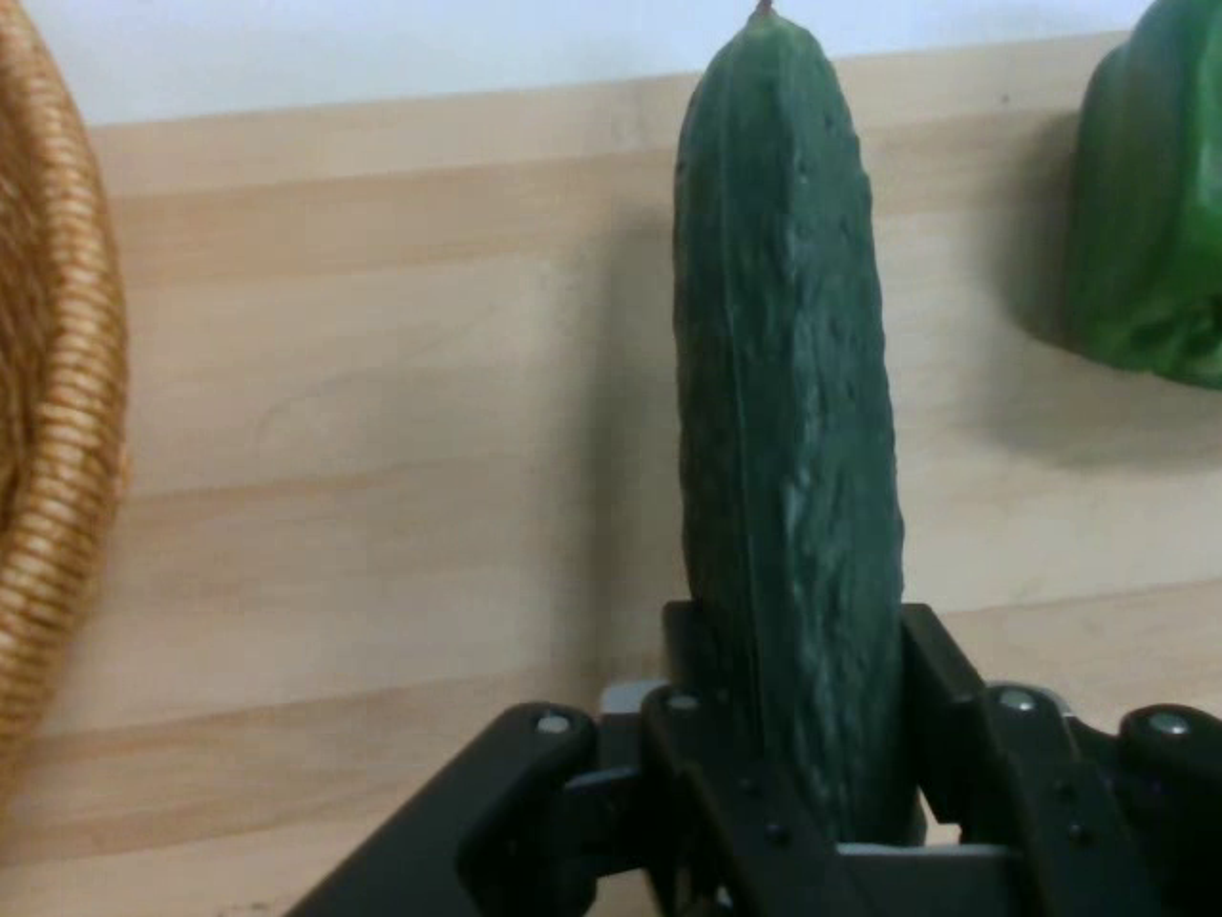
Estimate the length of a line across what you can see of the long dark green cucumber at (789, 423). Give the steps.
Actual span ≈ 3.1 cm
Edge pixels: (679, 429), (893, 418)
Span in pixels = √((893 - 679)² + (429 - 418)²) = 214 px
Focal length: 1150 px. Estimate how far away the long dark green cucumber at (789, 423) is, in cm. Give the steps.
Distance = focal length × actual span / span in pixels = 1150 × 3.1 / 214 = 16.7 cm
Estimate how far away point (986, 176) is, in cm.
28.7
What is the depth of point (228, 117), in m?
0.278
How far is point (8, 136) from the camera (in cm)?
20.2
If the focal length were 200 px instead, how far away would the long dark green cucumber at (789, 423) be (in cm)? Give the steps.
Distance = focal length × actual span / span in pixels = 200 × 3.1 / 214 = 2.9 cm
